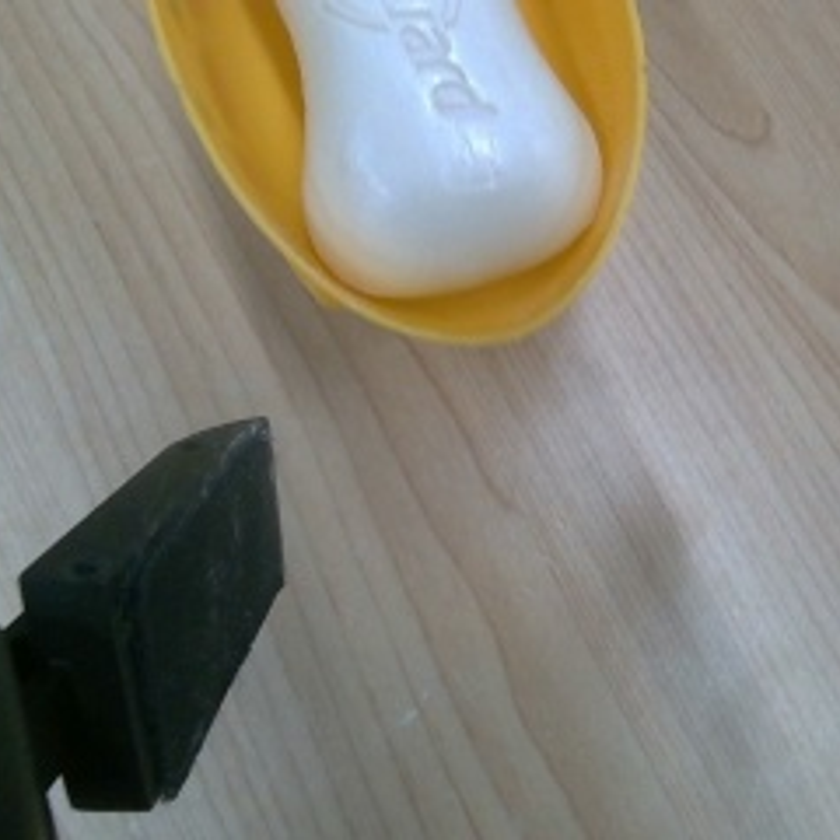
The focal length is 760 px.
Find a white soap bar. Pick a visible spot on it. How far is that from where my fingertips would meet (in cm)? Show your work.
Where the fingertips would meet: pixel (580, 463), depth ~ 11.2 cm
White soap bar: pixel (453, 148), depth ~ 11.8 cm
Forward = object depth - fingertip depth = 11.8 - 11.2 = 0.6 cm
Right of the fingertips ~ -1.9 cm
Down from the fingertips ~ -4.9 cm
Distance = sqrt(forward**2 + right**2 + down**2) = sqrt(0.6**2 + (-1.9)**2 + (-4.9)**2) = 5.3 cm
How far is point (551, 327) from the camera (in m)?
0.17
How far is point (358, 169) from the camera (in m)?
0.12
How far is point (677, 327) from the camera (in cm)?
17.2
